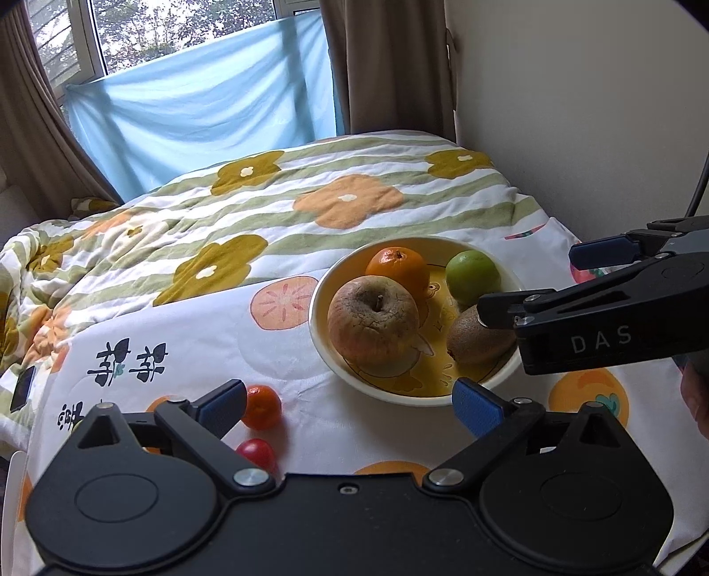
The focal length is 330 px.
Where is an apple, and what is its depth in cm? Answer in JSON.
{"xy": [372, 314], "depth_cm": 24.0}
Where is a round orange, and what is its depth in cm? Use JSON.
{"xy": [402, 265], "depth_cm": 29.0}
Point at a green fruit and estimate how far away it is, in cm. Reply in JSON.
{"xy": [471, 273], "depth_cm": 28.0}
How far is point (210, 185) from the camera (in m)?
1.070
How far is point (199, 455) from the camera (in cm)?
6.8
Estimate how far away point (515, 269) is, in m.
0.346
